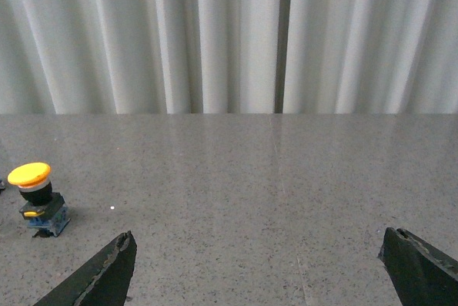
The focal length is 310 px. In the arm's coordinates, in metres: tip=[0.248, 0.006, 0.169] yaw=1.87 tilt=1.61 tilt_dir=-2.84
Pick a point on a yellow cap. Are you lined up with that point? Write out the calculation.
Yellow cap: at (28, 175)
Going straight down, the gripper lands: below the image
Error right in the image ~ -0.204 m
Error up in the image ~ 0.182 m
Image right, in the arm's axes = (cos(yaw), sin(yaw)) = (cos(1.87), sin(1.87)) = (-0.295, 0.956)
Image up, in the arm's axes = (-sin(yaw), cos(yaw)) = (-0.956, -0.295)
Move = error right * image right + error up * image up = -0.204 * (-0.295, 0.956) + 0.182 * (-0.956, -0.295) = (-0.114, -0.249) m
New position = tip + move = (0.248, 0.006) + (-0.114, -0.249) = (0.134, -0.243) m
Distance to move = sqrt((-0.114)**2 + (-0.249)**2) = 0.274 m
Lined up (within 0.02 m)? 0.274 >= 0.02, so no
